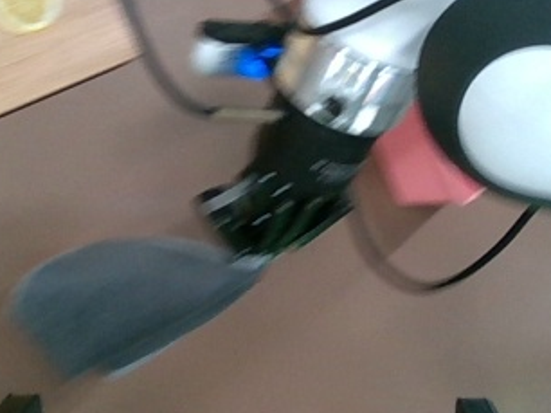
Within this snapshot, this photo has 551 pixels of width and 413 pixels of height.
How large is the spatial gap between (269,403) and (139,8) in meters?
0.434

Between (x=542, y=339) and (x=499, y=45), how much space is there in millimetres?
903

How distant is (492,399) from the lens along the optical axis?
1.012 metres

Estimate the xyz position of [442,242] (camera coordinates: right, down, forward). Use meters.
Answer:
(0.233, 0.049, 0.979)

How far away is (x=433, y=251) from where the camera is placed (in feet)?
3.163

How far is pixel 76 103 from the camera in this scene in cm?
64.9

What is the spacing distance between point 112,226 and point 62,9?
0.683 ft

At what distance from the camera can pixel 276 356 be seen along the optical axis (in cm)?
76.7

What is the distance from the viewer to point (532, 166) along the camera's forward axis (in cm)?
34.6

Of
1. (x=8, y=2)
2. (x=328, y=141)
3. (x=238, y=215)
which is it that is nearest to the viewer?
(x=328, y=141)

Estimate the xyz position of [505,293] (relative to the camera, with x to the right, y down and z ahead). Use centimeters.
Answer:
(35.1, 13.1, 106.9)

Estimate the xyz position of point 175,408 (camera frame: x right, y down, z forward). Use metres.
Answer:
(-0.094, 0.190, 0.682)

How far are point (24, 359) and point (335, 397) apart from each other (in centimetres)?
36.6

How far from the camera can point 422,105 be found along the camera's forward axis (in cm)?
37.4

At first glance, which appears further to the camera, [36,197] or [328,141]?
[36,197]

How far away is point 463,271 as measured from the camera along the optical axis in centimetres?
100.0

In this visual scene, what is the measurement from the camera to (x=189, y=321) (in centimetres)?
51.3

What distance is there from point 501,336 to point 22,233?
72.8cm

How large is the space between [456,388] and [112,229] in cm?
55.0

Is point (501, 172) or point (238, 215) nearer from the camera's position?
point (501, 172)

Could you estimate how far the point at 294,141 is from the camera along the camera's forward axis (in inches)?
17.72

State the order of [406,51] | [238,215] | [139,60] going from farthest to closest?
1. [139,60]
2. [238,215]
3. [406,51]

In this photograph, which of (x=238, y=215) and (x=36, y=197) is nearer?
(x=238, y=215)
